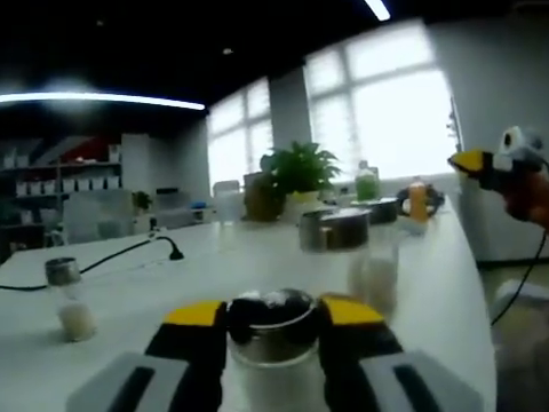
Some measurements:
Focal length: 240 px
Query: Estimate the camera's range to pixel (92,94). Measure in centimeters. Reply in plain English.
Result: Estimated at 243.4cm.
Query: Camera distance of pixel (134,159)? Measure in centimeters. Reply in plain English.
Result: It's about 454.1cm away.
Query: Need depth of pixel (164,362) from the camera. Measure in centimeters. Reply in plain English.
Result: 5.5cm.
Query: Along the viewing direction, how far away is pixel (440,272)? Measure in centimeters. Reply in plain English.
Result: Maybe 28.6cm.
